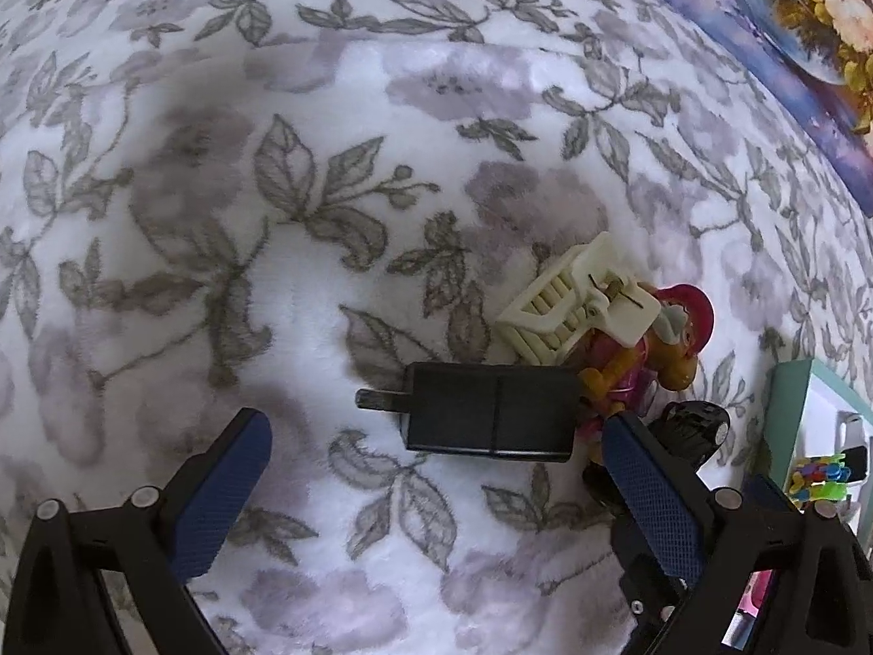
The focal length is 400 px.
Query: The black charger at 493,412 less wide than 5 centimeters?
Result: Yes.
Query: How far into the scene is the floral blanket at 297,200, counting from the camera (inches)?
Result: 6.0 inches.
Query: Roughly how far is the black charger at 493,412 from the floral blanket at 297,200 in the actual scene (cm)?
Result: 10.9 centimeters.
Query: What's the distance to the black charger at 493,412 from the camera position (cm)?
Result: 11.1 centimeters.
